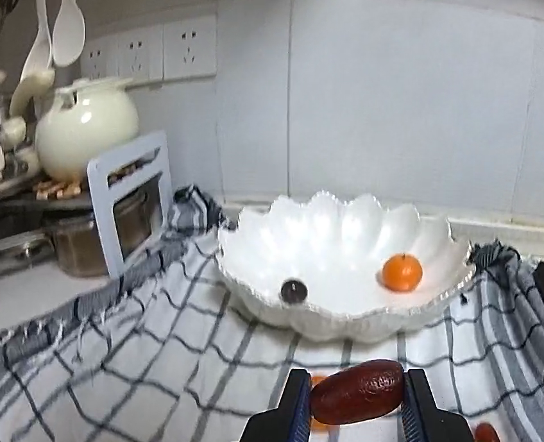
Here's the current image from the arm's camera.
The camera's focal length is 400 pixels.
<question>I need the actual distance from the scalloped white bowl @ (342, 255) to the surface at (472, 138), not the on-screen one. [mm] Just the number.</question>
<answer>247</answer>
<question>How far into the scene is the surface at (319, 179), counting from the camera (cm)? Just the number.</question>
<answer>57.5</answer>
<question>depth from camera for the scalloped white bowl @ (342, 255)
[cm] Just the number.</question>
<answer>51.2</answer>
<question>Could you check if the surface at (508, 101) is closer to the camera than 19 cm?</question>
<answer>No</answer>
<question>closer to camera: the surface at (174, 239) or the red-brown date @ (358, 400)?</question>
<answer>red-brown date @ (358, 400)</answer>
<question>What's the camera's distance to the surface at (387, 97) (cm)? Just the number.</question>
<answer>50.3</answer>
